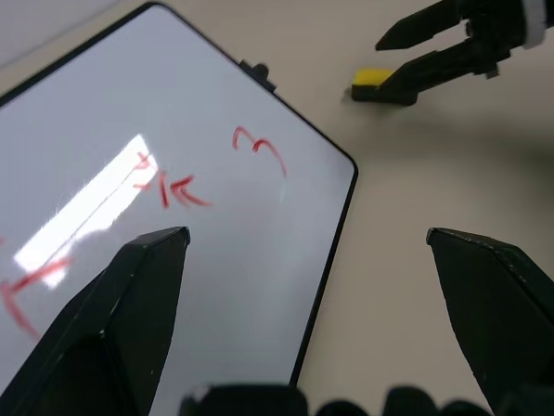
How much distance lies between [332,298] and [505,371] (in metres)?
0.176

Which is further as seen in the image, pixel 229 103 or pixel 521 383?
pixel 229 103

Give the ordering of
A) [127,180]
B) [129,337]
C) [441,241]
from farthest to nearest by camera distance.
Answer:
[127,180]
[441,241]
[129,337]

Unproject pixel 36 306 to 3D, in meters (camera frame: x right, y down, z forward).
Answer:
(-0.099, 0.041, 0.150)

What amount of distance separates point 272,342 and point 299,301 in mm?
33

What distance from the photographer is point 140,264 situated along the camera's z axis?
0.234ft

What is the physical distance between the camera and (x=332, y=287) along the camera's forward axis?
0.818 ft

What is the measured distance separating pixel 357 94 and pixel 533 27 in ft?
0.534

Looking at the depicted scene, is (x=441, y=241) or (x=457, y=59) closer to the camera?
(x=441, y=241)

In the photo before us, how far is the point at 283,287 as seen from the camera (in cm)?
22.4

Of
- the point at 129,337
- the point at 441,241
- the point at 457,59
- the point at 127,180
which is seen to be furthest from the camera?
the point at 457,59

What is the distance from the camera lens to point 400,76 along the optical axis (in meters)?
0.292

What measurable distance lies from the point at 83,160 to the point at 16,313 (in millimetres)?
76

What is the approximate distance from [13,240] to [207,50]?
0.169 meters

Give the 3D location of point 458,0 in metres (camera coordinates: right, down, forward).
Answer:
(0.128, -0.146, 0.253)

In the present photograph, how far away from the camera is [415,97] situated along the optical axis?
14.00 inches

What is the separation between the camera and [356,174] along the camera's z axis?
30.9 centimetres

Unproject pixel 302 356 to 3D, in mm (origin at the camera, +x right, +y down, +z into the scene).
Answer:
(15, 87, 215)

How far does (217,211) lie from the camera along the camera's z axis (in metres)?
0.215

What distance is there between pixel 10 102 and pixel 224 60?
134 mm

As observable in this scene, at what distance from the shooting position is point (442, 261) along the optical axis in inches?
3.79

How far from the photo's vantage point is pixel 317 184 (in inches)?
10.79

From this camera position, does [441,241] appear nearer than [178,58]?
Yes
